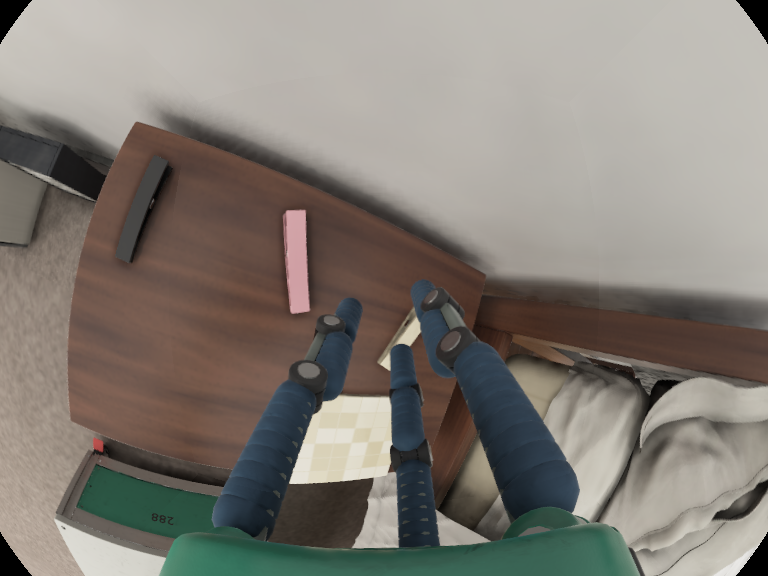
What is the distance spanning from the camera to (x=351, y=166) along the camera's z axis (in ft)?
0.710

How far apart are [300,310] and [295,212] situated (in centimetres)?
8.2

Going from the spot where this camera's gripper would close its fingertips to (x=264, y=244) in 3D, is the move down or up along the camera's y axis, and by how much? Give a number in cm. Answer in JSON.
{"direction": "up", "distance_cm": 6.1}

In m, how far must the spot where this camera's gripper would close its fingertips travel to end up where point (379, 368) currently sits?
0.129

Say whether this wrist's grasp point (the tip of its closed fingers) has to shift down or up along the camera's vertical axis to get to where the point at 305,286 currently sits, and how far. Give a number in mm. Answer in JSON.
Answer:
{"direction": "up", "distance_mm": 26}

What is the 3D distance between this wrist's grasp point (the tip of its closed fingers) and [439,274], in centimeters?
16.2

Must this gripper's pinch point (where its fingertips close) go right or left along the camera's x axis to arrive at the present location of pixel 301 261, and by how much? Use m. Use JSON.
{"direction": "left", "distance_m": 0.073}

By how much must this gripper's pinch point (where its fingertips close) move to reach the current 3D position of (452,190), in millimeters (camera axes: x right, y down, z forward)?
(51, -103, 42)

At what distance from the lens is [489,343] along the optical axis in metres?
0.405

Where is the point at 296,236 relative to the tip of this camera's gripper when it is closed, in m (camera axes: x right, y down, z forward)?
(-0.076, -0.066, 0.046)

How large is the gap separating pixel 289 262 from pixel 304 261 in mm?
13

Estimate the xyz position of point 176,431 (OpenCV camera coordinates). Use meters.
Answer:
(-0.190, 0.131, 0.176)

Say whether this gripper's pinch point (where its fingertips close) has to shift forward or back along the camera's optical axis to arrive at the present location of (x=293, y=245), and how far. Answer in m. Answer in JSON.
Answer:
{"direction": "forward", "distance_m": 0.047}

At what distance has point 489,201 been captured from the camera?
8.01 inches

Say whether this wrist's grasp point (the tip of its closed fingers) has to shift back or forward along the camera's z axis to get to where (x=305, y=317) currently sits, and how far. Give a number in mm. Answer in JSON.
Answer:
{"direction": "forward", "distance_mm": 71}

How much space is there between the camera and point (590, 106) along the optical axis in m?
0.077

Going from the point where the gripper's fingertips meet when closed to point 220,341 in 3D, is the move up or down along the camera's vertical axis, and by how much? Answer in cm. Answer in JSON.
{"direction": "down", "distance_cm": 2.1}

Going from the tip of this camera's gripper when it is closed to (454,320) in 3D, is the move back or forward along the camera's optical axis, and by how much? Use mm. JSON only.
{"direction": "back", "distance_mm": 59}

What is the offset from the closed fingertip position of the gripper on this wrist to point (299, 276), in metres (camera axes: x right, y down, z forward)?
(-0.075, -0.034, 0.054)
